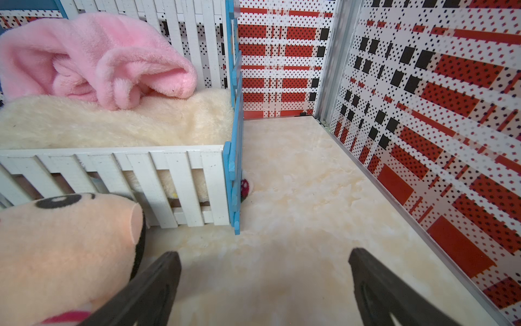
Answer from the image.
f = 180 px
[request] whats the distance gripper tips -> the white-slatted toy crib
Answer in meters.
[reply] My estimate: 0.157 m.
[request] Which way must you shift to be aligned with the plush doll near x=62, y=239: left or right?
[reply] For the plush doll, it's left.
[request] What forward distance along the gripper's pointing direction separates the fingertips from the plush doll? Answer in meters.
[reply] I'd say 0.022 m.
